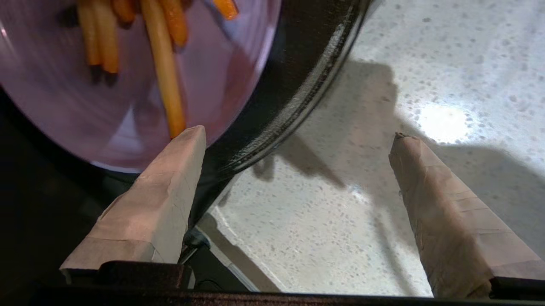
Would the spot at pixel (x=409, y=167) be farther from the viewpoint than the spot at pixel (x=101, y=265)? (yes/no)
yes
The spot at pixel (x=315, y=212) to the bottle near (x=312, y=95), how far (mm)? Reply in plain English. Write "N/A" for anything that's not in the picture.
N/A
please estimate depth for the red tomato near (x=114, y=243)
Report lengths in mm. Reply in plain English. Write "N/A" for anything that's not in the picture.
N/A
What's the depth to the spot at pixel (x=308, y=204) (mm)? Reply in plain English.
Estimated at 227 millimetres.
